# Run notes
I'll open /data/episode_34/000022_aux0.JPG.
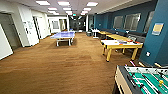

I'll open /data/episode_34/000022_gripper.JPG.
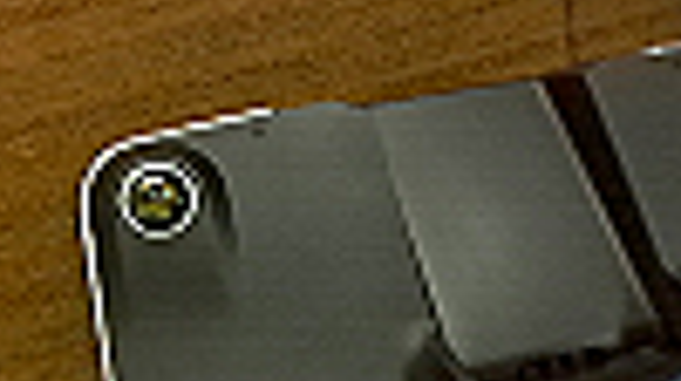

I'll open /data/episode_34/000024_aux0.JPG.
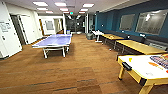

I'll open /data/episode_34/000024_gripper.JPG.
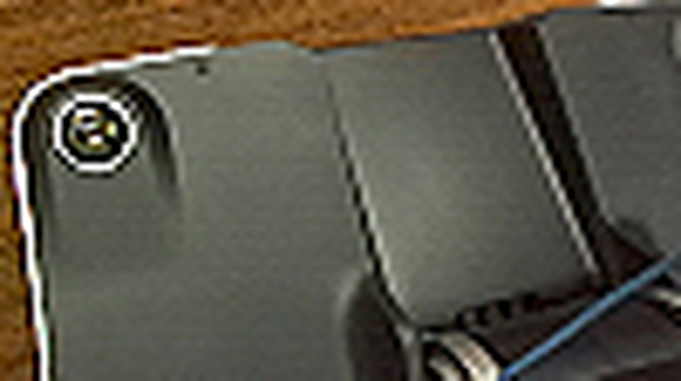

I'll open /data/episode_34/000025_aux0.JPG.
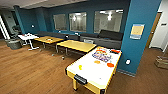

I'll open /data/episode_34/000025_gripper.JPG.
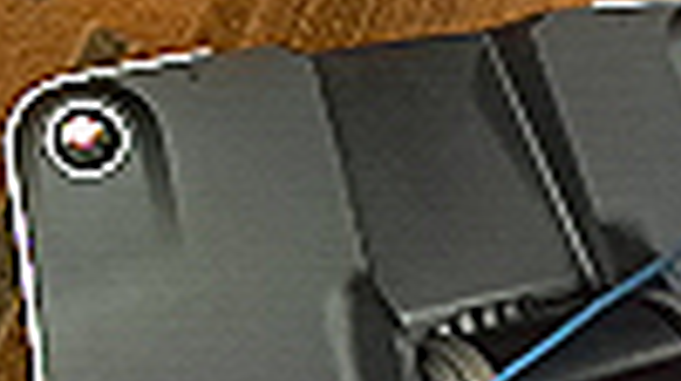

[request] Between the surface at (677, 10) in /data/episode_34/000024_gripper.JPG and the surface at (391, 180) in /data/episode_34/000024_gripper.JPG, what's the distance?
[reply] 0.305 meters.
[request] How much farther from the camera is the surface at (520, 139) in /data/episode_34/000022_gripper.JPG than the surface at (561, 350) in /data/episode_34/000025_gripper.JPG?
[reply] 0.189 meters.
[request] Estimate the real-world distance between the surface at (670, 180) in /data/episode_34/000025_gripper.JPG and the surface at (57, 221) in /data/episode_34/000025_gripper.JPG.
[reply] 0.470 meters.
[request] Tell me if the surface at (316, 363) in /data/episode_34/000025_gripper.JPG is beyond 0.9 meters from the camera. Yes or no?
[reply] No.
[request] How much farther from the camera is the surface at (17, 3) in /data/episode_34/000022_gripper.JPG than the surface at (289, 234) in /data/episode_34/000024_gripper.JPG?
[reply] 0.257 meters.
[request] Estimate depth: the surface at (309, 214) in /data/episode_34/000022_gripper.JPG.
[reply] 0.456 meters.
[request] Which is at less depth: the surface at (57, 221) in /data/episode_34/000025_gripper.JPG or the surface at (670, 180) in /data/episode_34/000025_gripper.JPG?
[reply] The surface at (57, 221) in /data/episode_34/000025_gripper.JPG.
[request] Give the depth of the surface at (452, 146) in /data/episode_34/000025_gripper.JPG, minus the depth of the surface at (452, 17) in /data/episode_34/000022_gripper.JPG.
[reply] -0.138 meters.
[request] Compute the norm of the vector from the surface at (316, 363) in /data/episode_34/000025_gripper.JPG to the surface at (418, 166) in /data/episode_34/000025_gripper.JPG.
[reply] 0.180 meters.
